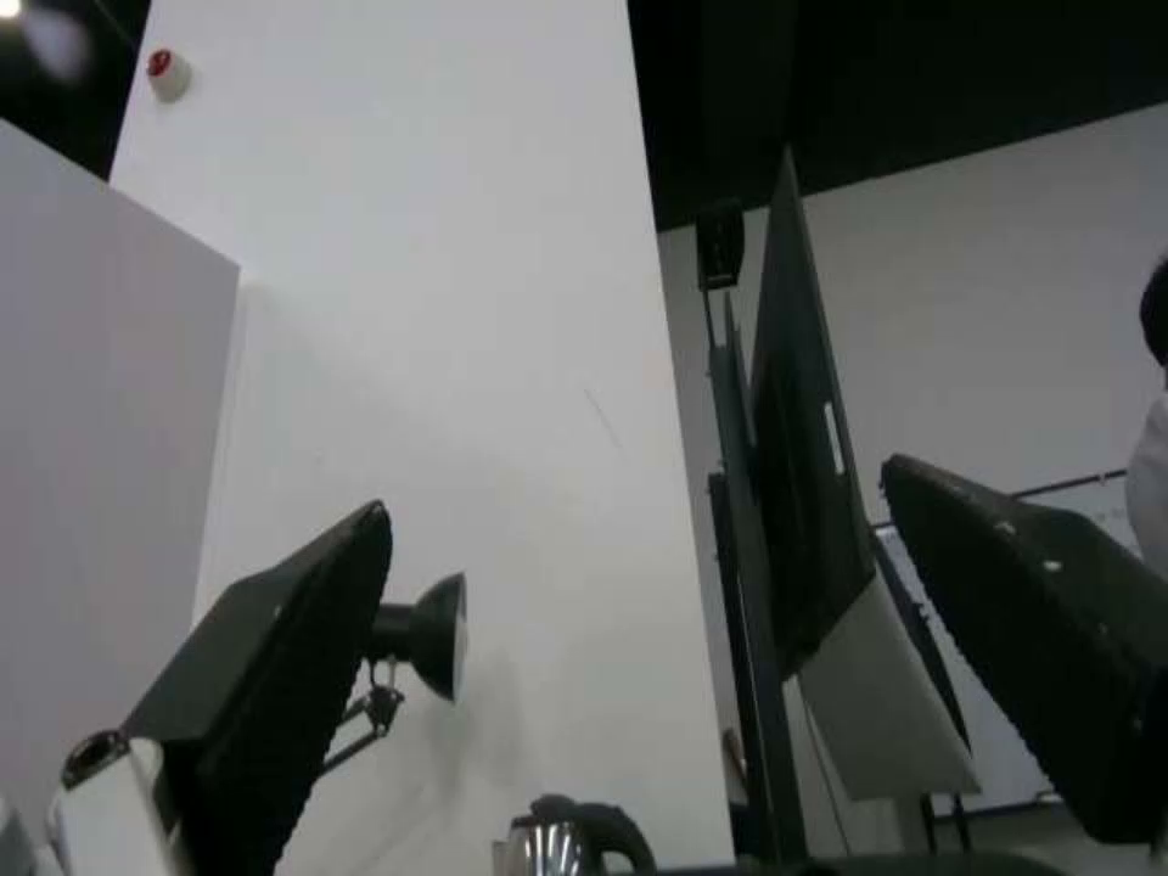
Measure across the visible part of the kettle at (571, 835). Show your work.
Real size ≈ 16.3 cm
Endpoints: (509, 835), (643, 835)
Size in pixels = 643 - 509 = 134 px
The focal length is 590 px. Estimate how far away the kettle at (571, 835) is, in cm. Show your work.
Distance from the camera = focal length * real size / size in pixels = 590 * 16.3 / 134 = 71.8 cm
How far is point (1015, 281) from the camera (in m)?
2.977
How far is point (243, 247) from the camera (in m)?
1.181
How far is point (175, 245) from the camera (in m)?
1.008
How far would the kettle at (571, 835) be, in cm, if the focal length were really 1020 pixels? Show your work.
Distance from the camera = focal length * real size / size in pixels = 1020 * 16.3 / 134 = 124.1 cm
